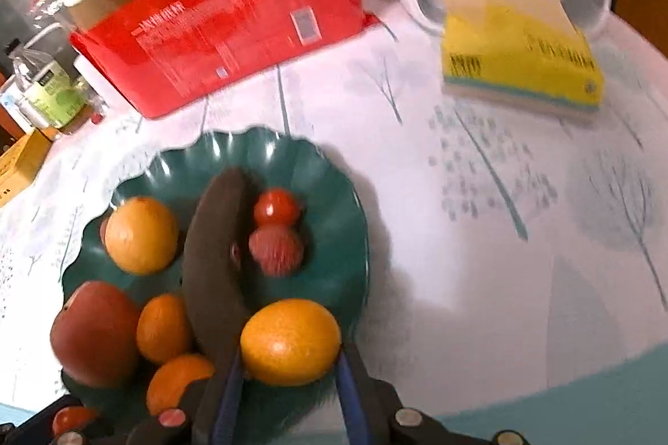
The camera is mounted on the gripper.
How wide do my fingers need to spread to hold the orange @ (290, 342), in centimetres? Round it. 3 cm.
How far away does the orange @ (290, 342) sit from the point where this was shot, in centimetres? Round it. 11 cm.
